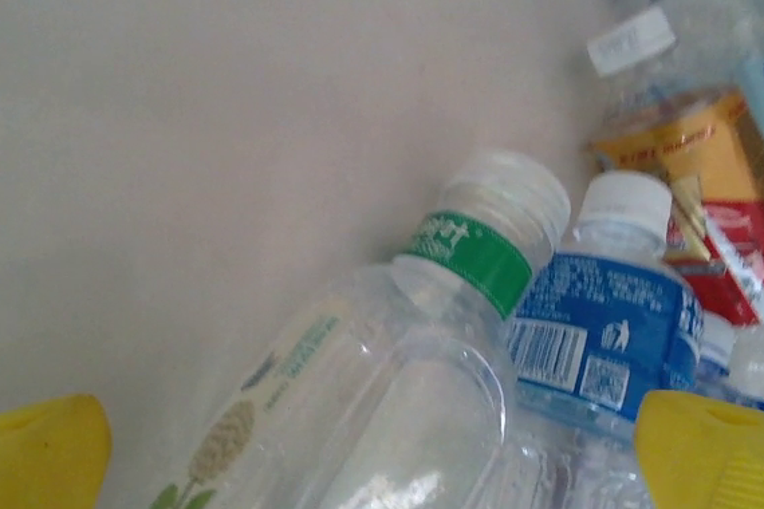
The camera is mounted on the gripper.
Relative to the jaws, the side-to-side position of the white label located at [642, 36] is 11.2 cm right.
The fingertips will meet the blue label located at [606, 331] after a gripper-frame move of 7.1 cm right, 2.4 cm down and 5.8 cm forward.
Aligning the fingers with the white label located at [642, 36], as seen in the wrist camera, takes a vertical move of 4.9 cm up.
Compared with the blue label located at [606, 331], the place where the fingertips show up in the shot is lower.
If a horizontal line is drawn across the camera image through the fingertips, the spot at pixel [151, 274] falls above it.
